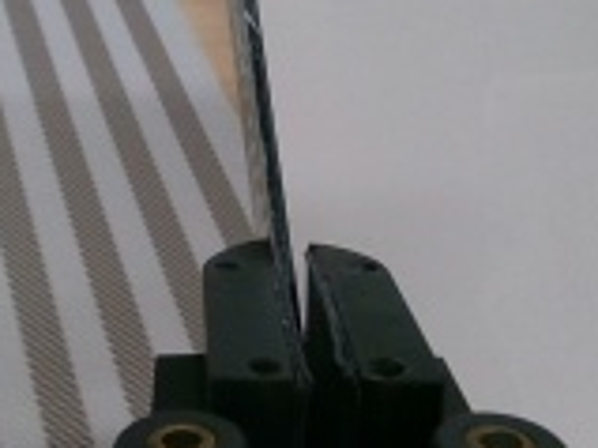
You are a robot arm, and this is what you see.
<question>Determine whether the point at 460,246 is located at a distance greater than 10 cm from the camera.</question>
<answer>Yes.</answer>
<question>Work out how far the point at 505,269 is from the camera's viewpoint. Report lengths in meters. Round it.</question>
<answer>0.16 m.</answer>
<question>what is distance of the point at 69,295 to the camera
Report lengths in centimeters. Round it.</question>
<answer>23 cm.</answer>
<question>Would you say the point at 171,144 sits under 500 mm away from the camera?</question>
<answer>Yes.</answer>
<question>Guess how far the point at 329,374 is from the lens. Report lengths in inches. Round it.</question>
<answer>3 in.</answer>
